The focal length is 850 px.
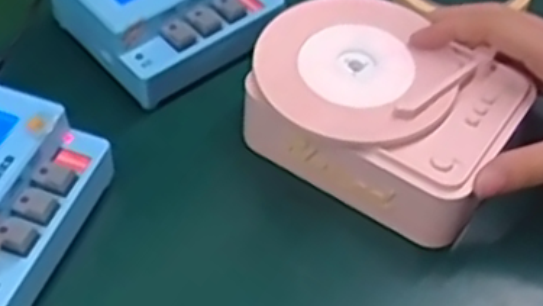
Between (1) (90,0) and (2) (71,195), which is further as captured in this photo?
(1) (90,0)

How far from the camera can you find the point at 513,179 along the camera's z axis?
15.19 inches

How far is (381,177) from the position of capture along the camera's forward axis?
1.314 ft

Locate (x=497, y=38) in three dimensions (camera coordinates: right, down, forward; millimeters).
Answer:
(109, -55, 411)

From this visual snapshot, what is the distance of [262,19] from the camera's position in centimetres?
47.7

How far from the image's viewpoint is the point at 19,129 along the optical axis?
39.8 centimetres

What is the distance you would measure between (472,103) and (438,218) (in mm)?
64

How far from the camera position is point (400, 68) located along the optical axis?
1.394 ft

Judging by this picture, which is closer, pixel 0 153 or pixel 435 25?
pixel 0 153

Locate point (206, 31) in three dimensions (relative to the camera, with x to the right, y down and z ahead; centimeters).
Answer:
(-3.6, -6.8, 46.8)

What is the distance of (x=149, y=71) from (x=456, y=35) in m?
0.161

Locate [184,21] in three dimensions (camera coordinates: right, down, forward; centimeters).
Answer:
(-4.8, -7.3, 46.6)

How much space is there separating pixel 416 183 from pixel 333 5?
11.9 centimetres

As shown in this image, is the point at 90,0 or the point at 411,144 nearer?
the point at 411,144

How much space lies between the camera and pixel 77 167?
409 millimetres

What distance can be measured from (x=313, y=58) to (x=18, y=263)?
6.80 inches

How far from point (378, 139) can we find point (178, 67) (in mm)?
125

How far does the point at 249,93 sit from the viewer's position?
42.3 cm

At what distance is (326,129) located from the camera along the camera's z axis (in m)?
0.400

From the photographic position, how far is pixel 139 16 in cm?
45.1

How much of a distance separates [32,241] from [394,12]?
0.220 m
